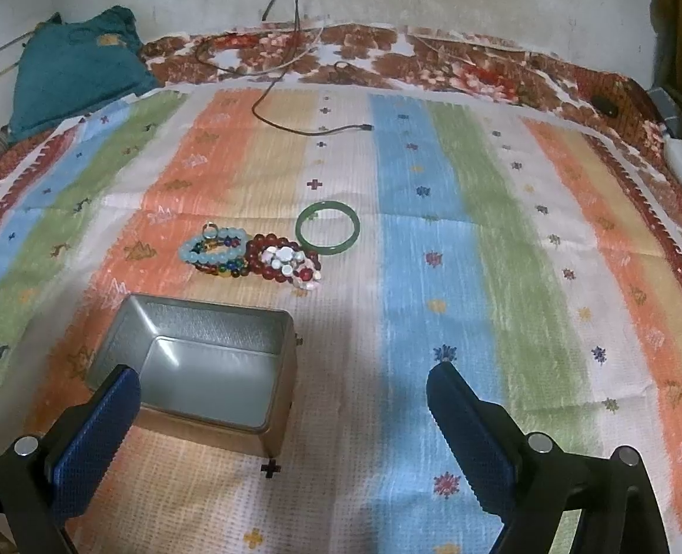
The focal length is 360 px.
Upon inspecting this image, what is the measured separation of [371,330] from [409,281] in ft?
0.244

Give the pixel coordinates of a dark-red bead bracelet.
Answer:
[258, 250]

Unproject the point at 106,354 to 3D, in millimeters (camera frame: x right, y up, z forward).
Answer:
(-176, -61, 229)

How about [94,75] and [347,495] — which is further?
[94,75]

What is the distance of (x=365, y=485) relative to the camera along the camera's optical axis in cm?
23.5

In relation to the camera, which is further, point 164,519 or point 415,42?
point 415,42

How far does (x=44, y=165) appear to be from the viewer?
1.655 feet

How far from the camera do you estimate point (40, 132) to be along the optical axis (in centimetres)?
58.2

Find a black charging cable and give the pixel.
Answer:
(366, 127)

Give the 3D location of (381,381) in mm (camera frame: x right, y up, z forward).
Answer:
(36, -87, 294)

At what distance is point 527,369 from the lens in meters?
0.309

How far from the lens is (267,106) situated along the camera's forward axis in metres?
0.619

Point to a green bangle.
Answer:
(327, 229)

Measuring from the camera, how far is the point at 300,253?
385 mm

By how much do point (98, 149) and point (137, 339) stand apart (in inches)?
18.79

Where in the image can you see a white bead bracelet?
(291, 260)

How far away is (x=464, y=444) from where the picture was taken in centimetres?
8.7

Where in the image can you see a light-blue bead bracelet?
(197, 253)

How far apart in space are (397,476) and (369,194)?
1.089 feet

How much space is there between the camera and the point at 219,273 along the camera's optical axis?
36.6 centimetres

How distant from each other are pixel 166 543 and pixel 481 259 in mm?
407

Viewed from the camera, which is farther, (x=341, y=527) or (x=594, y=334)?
(x=594, y=334)
